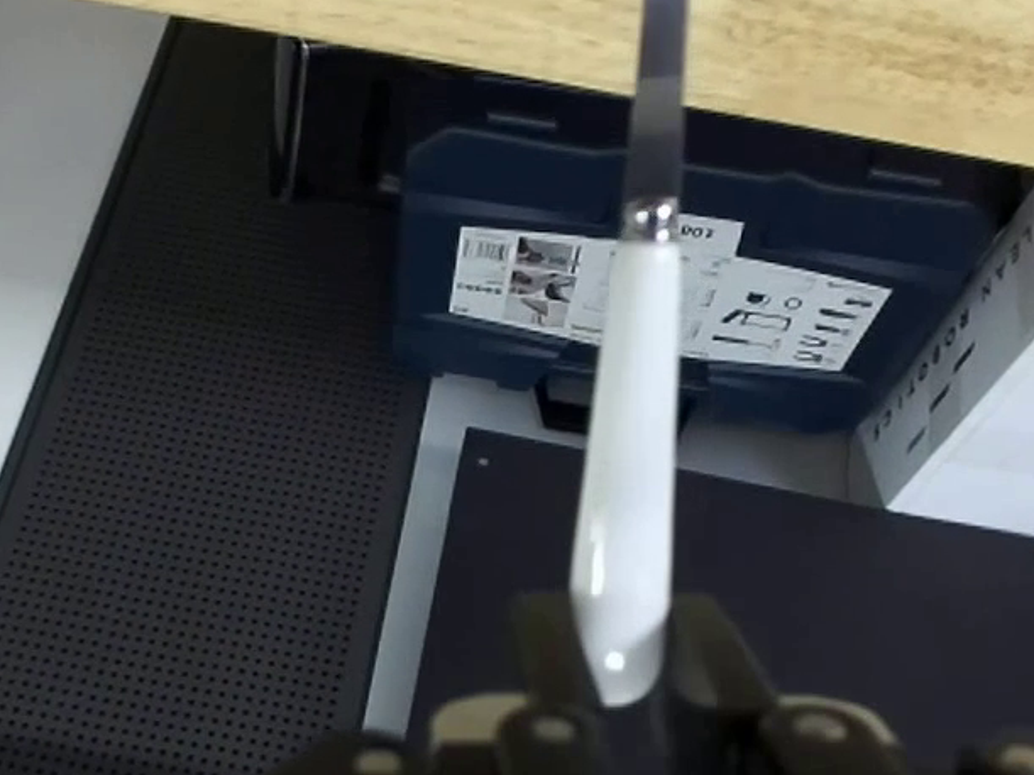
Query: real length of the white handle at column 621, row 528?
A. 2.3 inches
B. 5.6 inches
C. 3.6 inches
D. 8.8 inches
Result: A
